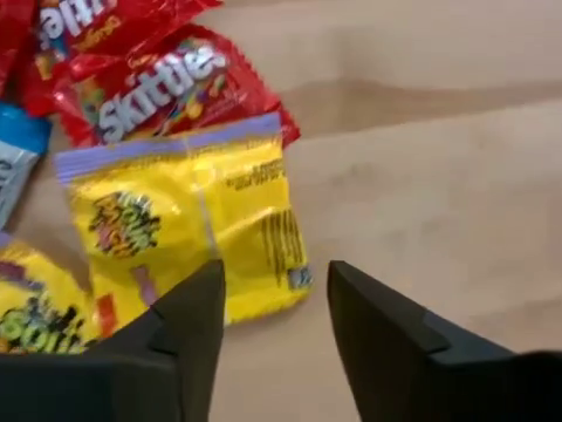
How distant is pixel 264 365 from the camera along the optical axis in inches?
5.85

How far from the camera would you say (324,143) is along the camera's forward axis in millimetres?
153

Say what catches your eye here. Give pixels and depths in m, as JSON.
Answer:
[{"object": "yellow packet", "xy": [182, 223], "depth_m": 0.131}]

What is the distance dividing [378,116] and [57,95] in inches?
4.73

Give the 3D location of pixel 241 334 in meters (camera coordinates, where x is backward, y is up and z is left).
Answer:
(-0.147, -0.048, 0.015)

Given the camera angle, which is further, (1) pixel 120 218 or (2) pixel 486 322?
(2) pixel 486 322

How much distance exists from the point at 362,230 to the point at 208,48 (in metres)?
0.090

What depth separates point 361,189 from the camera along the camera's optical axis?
156mm

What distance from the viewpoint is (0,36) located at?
112 millimetres

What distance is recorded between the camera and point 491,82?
0.167 meters

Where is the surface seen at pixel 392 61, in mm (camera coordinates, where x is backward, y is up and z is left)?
(-158, 60, -45)

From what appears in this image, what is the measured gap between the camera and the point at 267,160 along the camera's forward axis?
0.139 m

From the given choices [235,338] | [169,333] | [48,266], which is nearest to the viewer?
[169,333]

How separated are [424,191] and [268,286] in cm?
7.5

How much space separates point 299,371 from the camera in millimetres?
152

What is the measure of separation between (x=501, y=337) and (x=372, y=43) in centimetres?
13.4

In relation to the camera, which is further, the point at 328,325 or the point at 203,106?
the point at 328,325

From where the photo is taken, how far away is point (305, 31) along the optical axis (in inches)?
5.92
